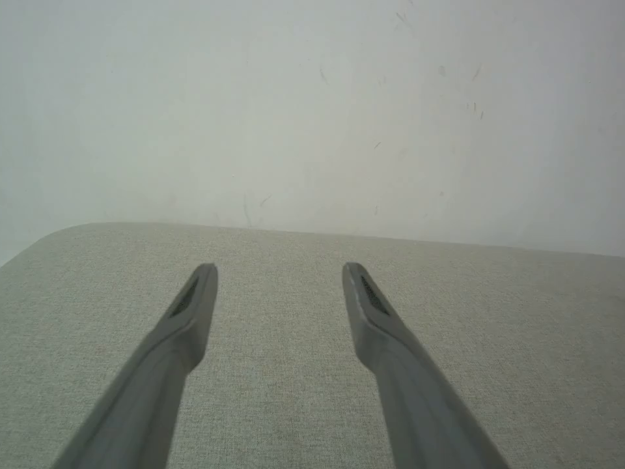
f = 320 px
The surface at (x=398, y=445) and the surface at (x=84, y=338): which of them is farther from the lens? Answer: The surface at (x=84, y=338)
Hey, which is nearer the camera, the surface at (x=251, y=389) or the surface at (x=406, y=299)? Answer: The surface at (x=251, y=389)
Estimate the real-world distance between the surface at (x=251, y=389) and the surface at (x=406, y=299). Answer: 189 millimeters
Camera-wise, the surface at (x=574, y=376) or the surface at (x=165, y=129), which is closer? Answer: The surface at (x=574, y=376)
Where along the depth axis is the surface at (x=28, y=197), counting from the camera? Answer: 589 millimeters
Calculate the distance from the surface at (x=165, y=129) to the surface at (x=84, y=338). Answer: 407 millimeters
